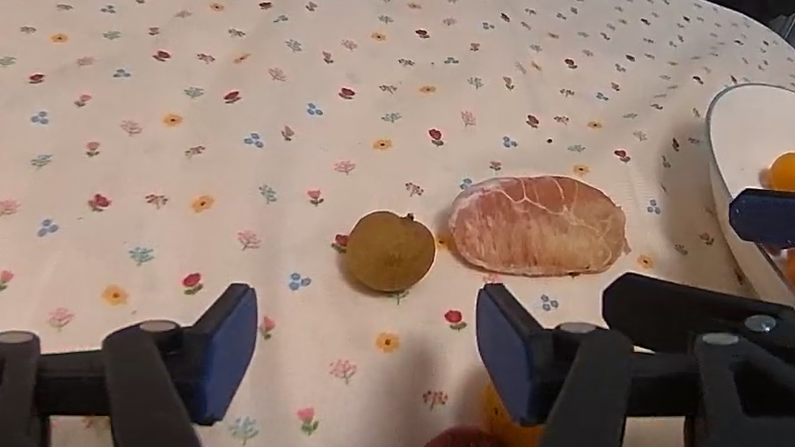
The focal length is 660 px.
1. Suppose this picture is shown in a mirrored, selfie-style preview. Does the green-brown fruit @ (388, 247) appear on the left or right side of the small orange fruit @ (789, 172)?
right
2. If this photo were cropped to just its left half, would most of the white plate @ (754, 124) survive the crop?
no
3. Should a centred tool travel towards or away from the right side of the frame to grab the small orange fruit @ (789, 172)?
towards
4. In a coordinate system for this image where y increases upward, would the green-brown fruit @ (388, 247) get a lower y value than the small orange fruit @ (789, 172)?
yes
